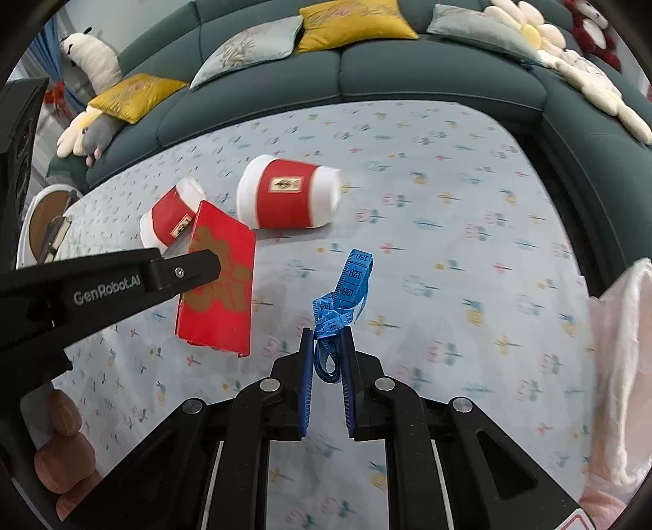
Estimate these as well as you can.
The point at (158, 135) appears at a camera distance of 28 inches.
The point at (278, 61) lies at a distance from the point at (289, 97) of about 8 inches.
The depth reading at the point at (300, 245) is 9 inches.
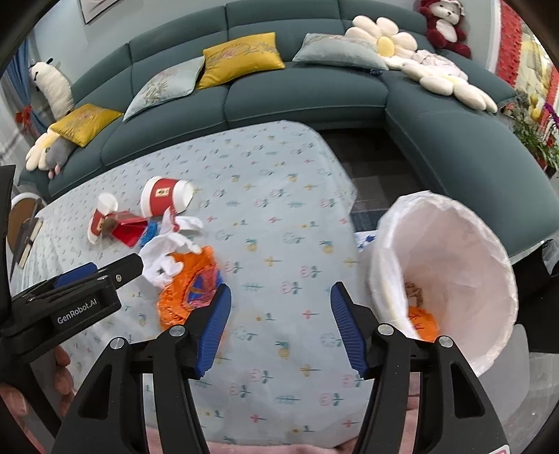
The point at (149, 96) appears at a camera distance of 30 inches.
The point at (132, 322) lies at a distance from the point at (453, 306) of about 22 inches.
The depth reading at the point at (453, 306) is 12 inches.
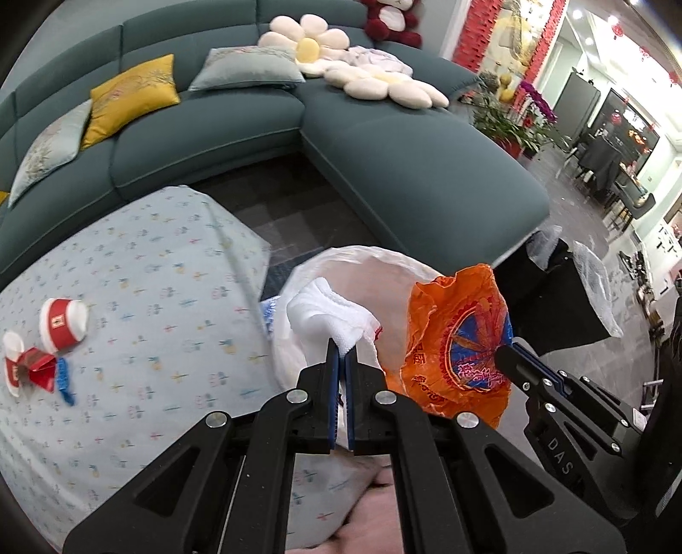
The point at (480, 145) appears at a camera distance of 30 inches.
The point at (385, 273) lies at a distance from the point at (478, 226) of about 13 inches.
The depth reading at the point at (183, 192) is 15 inches.
